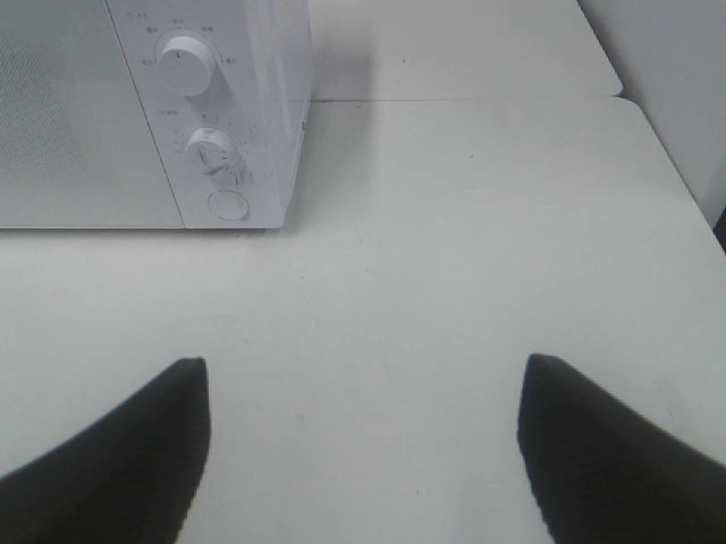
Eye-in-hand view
- State the gripper-frame displacement from the fingertips to the microwave at pixel (154, 113).
A: left: 154 millimeters / up: 13 millimeters / forward: 352 millimeters B: right: 154 millimeters / up: 13 millimeters / forward: 352 millimeters
- A
- Under 1000 millimeters from my fingertips to the round button at pixel (228, 204)?
A: No B: Yes
- B
